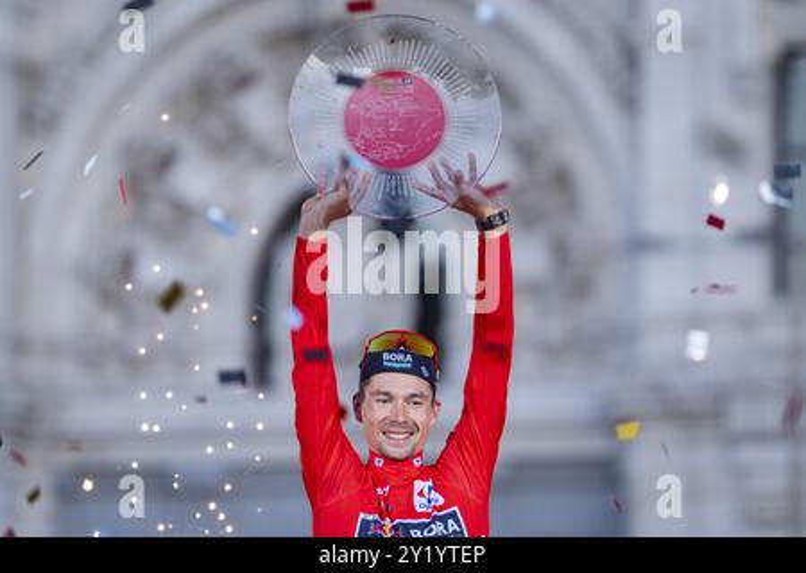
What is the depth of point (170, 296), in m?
12.135
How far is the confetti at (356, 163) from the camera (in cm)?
588.4
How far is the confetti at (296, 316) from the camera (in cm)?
590.2
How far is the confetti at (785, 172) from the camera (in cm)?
1113.1
